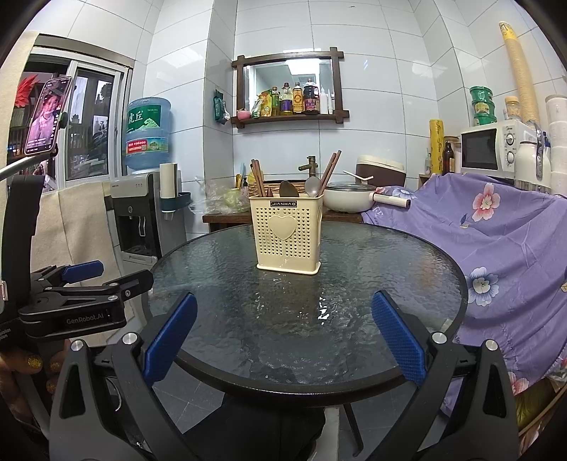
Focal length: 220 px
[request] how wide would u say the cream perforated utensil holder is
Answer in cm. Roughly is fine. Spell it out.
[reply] Fourteen centimetres
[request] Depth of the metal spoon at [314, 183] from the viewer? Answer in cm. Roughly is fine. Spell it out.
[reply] Forty-four centimetres
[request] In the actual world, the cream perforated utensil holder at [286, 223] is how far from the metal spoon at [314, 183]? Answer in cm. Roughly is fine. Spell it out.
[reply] Ten centimetres
